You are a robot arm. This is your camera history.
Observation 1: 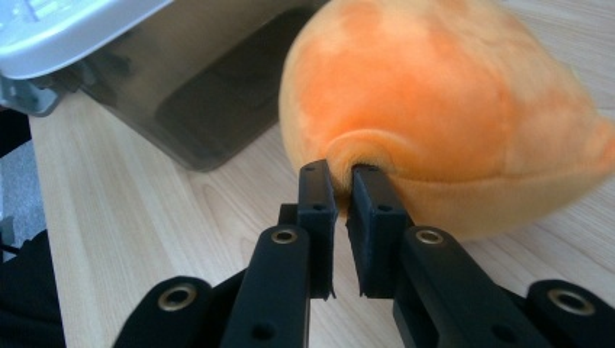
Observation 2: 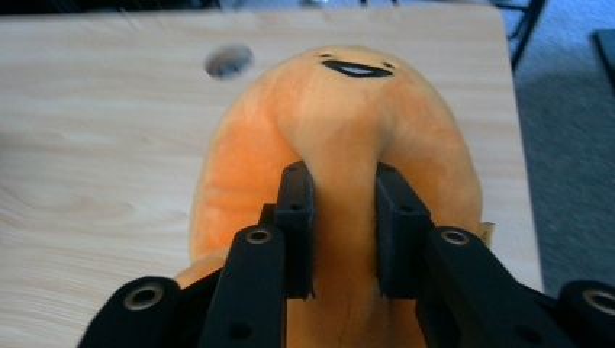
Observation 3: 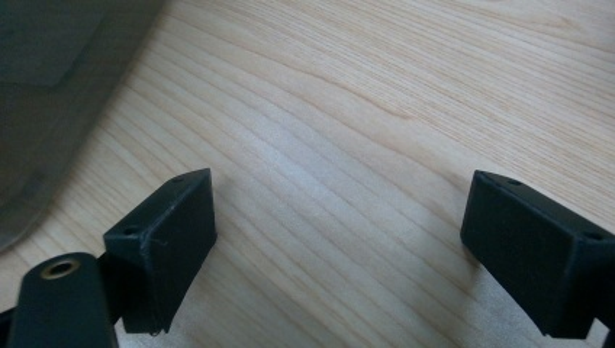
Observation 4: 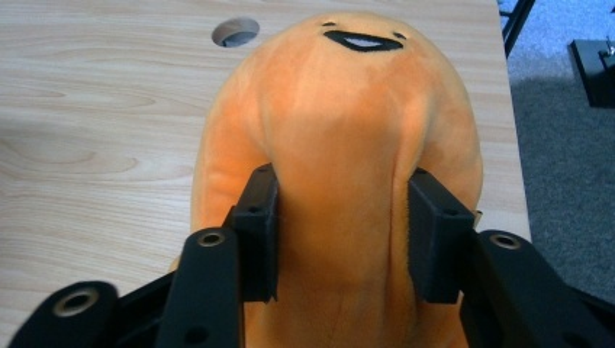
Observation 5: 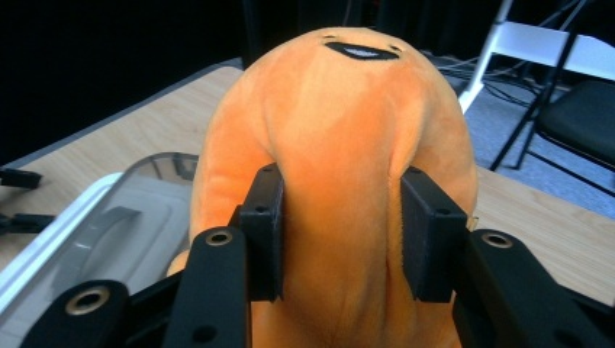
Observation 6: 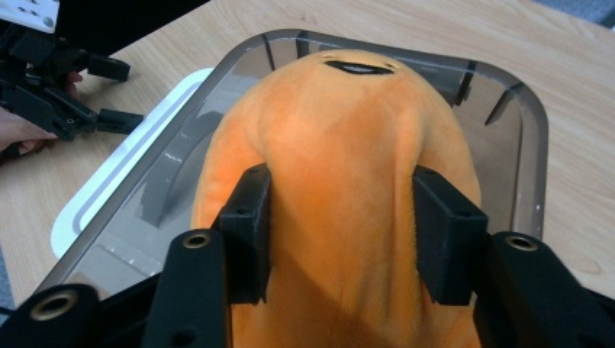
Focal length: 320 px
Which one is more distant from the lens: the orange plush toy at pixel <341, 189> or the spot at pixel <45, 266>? spot at pixel <45, 266>
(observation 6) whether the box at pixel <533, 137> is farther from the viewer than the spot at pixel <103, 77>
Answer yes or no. no
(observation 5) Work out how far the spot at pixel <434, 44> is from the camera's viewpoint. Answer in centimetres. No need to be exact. 202
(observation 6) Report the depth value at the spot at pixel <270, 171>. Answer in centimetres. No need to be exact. 9
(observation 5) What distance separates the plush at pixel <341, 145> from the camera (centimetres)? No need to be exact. 9
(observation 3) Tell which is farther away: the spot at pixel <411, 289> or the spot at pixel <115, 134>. spot at pixel <115, 134>
